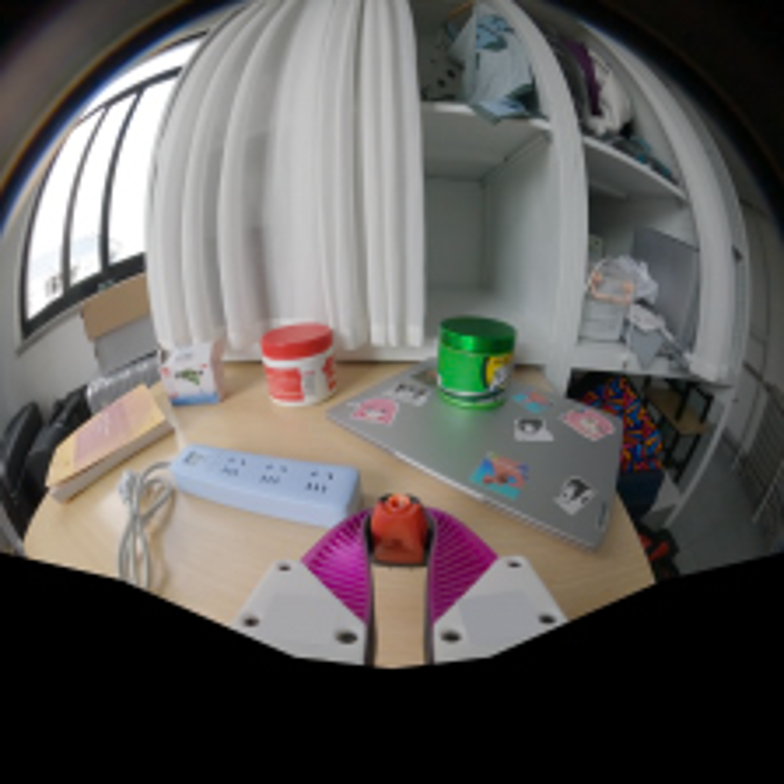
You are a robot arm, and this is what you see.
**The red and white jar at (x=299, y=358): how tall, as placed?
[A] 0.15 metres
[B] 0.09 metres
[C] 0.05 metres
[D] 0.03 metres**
B

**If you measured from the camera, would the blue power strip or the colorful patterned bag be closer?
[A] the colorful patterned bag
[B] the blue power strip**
B

